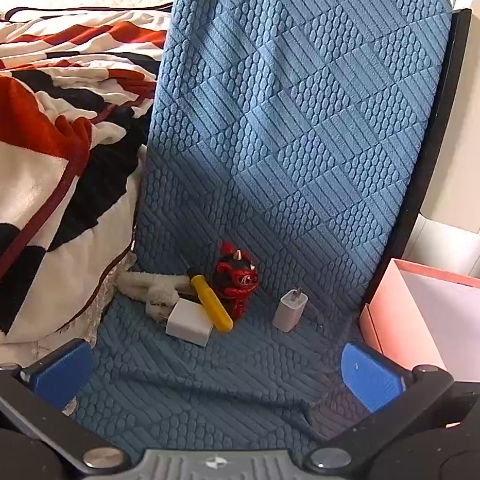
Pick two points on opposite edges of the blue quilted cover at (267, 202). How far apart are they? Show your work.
True span ≈ 34.2 cm
Edge pixels: (146, 173), (389, 232)
Span in the image = √((389 − 146)² + (232 − 173)²) = 250 px
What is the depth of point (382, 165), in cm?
46.8
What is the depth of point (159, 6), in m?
1.117
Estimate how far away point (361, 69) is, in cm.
42.1
